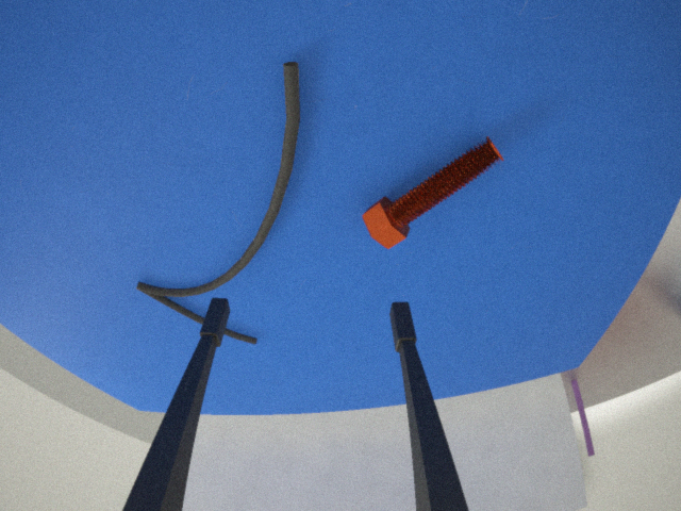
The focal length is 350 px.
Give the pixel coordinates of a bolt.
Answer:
(427, 195)

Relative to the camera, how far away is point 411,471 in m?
0.534

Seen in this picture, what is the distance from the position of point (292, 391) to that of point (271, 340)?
0.508ft

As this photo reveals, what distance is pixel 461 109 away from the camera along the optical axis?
0.161 meters

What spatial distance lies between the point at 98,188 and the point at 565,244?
341 mm

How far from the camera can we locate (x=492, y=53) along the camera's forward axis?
138mm

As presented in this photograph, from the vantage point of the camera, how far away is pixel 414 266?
10.02 inches

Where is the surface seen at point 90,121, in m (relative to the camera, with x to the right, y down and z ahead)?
(-0.140, -0.076, 0.153)

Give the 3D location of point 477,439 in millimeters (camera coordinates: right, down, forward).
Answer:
(249, 326, 539)

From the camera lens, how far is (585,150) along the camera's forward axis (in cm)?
17.5

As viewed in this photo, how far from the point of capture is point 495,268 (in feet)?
0.850

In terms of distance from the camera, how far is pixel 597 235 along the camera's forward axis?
0.232 metres

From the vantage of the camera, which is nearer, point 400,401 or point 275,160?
point 275,160

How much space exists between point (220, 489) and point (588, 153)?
2.570 ft

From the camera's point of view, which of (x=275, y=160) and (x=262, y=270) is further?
(x=262, y=270)

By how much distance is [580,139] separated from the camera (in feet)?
0.557

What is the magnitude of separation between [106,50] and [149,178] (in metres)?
0.083

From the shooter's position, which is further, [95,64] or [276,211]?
[276,211]
